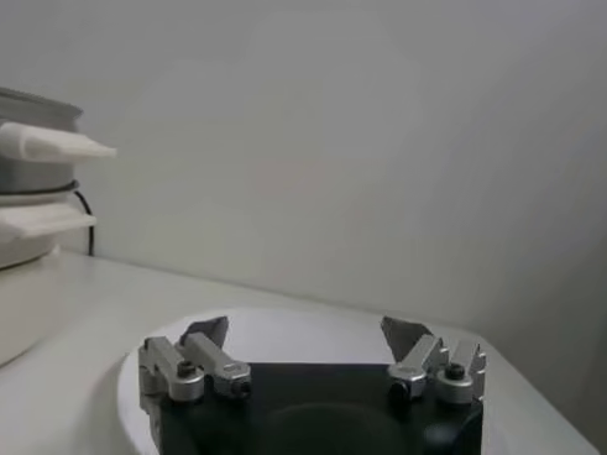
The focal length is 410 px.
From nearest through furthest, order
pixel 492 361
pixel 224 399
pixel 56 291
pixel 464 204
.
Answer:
pixel 224 399, pixel 56 291, pixel 492 361, pixel 464 204

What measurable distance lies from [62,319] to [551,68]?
0.716 metres

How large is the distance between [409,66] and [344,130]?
0.130 meters

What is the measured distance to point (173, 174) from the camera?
62.7cm

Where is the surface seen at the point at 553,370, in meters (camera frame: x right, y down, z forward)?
(0.407, 0.233, 0.671)

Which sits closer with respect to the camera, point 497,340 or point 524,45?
point 524,45

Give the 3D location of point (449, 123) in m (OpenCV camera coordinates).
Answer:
(0.214, -0.154, 0.604)

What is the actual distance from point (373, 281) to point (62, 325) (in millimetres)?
436

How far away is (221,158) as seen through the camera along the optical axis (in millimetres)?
621

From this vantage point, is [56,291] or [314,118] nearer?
[56,291]

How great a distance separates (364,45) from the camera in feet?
1.929

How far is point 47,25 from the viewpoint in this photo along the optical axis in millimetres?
595

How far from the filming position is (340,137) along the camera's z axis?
2.007 feet

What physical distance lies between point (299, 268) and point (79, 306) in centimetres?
31.7

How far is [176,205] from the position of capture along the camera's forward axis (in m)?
0.635

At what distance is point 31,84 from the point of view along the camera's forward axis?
24.00 inches

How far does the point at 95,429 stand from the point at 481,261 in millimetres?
565

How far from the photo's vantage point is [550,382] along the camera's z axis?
0.676m

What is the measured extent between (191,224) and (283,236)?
0.149m

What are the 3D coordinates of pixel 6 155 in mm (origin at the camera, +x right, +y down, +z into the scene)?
(-210, -51, 275)

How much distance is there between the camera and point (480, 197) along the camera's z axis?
2.044 feet

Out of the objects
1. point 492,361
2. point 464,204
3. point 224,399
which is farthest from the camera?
point 464,204

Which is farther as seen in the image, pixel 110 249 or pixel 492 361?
pixel 110 249
